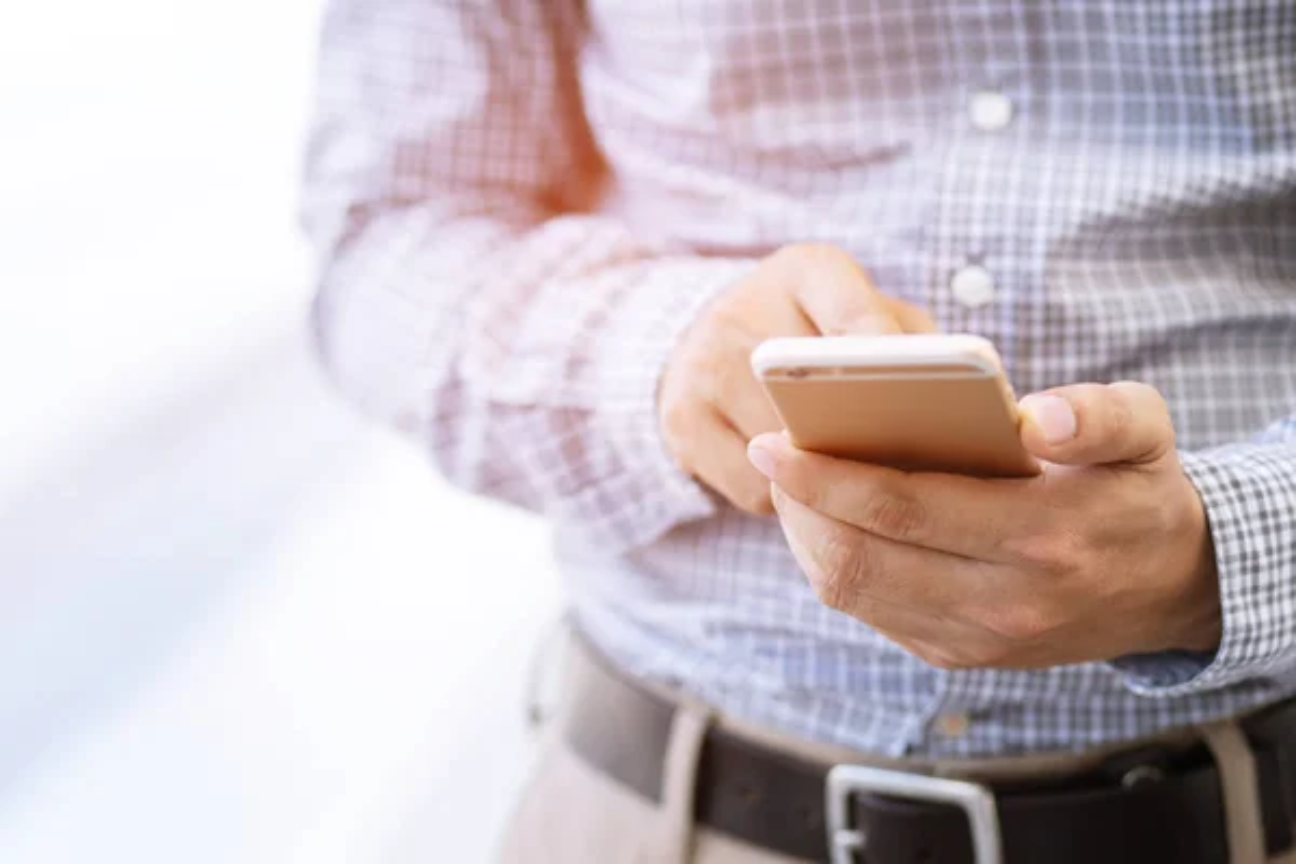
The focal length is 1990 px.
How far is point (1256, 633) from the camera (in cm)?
65.1
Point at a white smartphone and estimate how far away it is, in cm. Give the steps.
Pixel: (897, 402)
Edges: (752, 368), (1016, 426)
Apparent size = √((1016 - 752)² + (426 - 368)²) = 270 px
True size ≈ 7.4 cm
Depth = focal length · true size / apparent size = 1990 · 7.4 / 270 = 54.5 cm
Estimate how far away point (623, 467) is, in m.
0.77
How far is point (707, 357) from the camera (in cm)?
68.7
